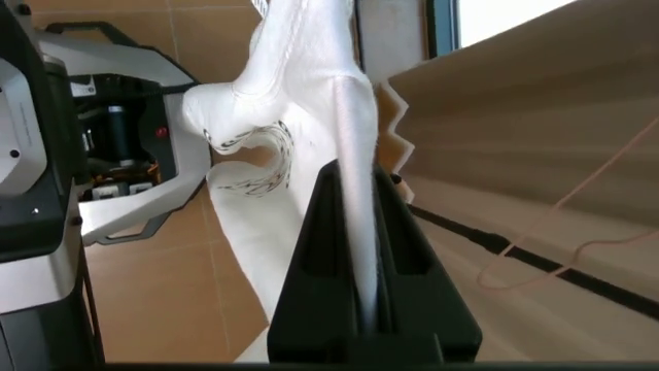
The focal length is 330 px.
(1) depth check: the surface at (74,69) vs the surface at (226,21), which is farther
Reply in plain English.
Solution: Between the surface at (74,69) and the surface at (226,21), the more distant from the lens is the surface at (226,21).
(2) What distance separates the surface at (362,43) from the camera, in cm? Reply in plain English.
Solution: The depth of the surface at (362,43) is 124.2cm.
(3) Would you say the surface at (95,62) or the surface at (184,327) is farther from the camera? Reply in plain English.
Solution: Between the surface at (95,62) and the surface at (184,327), the object deeper in the scene is the surface at (184,327).
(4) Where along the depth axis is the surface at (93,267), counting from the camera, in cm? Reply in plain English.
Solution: The surface at (93,267) is at a depth of 119.6cm.
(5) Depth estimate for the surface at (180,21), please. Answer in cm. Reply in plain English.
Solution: The z-distance from the camera to the surface at (180,21) is 117.0cm.
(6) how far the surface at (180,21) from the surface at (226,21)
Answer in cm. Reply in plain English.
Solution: The vector from the surface at (180,21) to the surface at (226,21) has a length of 15.6cm.
